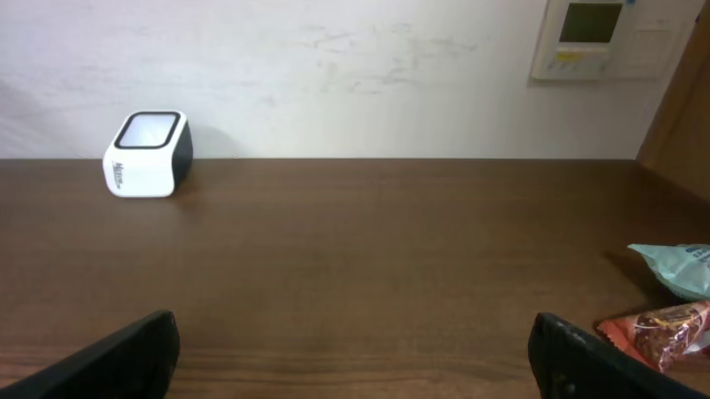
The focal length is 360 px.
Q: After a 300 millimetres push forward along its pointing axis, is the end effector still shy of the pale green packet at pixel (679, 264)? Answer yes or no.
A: No
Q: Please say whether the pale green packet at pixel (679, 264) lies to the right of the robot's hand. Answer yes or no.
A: Yes
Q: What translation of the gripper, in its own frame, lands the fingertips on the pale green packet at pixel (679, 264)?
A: Right: 303 millimetres; down: 122 millimetres; forward: 207 millimetres
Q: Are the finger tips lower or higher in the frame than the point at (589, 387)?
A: Higher
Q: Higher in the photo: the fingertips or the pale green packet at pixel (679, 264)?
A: The pale green packet at pixel (679, 264)
